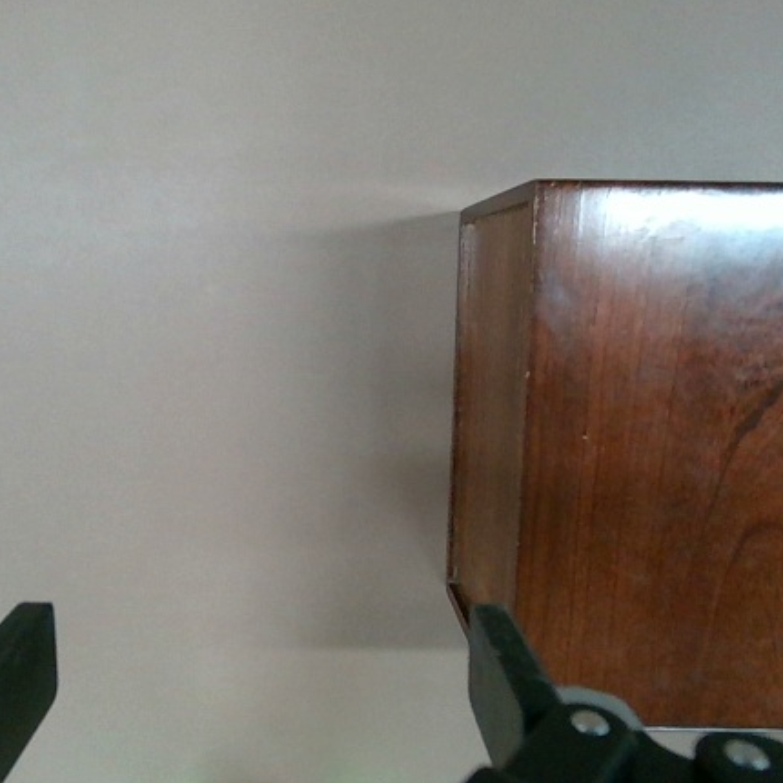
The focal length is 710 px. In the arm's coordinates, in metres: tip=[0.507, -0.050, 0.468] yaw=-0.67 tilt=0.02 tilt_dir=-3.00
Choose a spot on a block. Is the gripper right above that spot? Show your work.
Block: pixel (667, 468)
Spot straight below the gripper: (302, 391)
Error right in the picture ≈ 0.223 m
Error up in the picture ≈ -0.026 m
Picture right, in the arm's axes = (cos(yaw), sin(yaw)) = (cos(-0.67), sin(-0.67)) = (0.784, -0.621)
Picture up, in the arm's axes = (-sin(yaw), cos(yaw)) = (0.621, 0.784)
Move = error right × picture right + error up × picture up = 0.223 × (0.784, -0.621) + (-0.026) × (0.621, 0.784) = (0.159, -0.159) m
New position = tip + move = (0.507, -0.050) + (0.159, -0.159) = (0.666, -0.209) m
Distance to move = √(0.159² + (-0.159)²) = 0.225 m
Lined up (within 0.02 m)? 0.225 ≥ 0.02, so no
